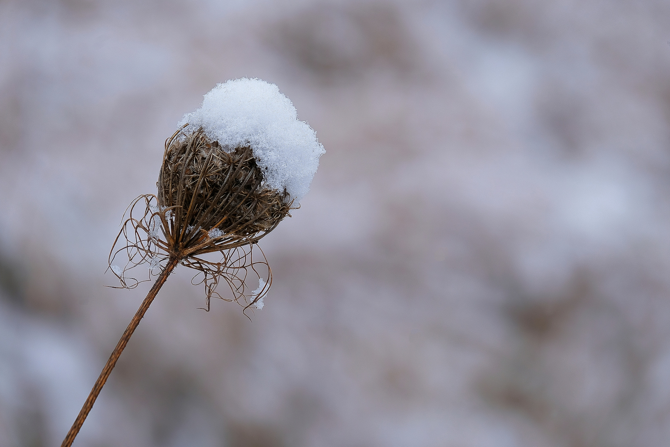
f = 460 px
<question>Are the camera and the queen anne's lace seed head at [223, 187] separated by more than 4 centimetres? Return a boolean.</question>
<answer>True</answer>
<question>Tell me the distance from the camera to the spot at pixel [199, 200].</question>
<answer>Around 9.7 centimetres.</answer>
<question>What's the camera depth reading for the spot at pixel [301, 145]?</question>
<answer>Around 10.1 centimetres.</answer>
